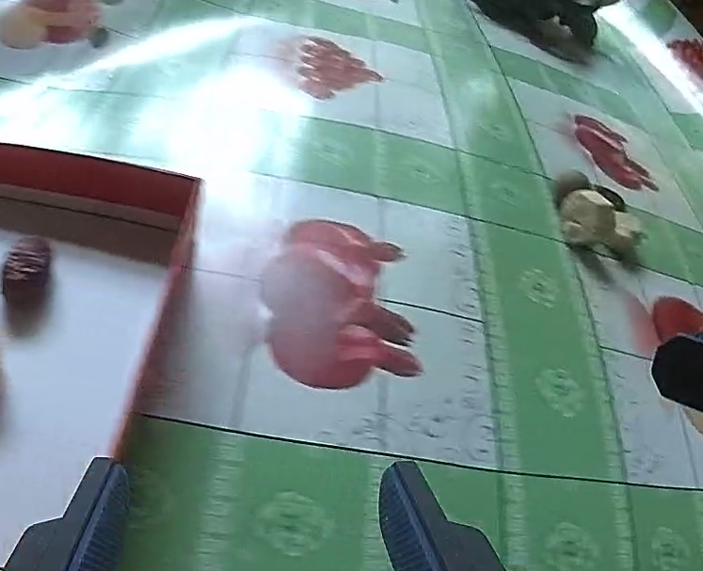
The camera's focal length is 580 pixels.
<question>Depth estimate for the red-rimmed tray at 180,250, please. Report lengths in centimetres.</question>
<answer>Roughly 19.2 cm from the viewpoint.</answer>
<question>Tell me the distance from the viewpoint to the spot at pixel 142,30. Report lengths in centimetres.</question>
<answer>Around 34.9 cm.</answer>
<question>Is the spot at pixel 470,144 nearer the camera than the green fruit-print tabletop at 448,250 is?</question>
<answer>No.</answer>
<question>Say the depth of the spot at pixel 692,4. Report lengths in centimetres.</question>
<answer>129.7 cm.</answer>
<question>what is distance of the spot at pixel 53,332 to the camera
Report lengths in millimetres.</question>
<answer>Looks like 182 mm.</answer>
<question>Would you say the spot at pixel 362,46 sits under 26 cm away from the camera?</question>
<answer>No.</answer>
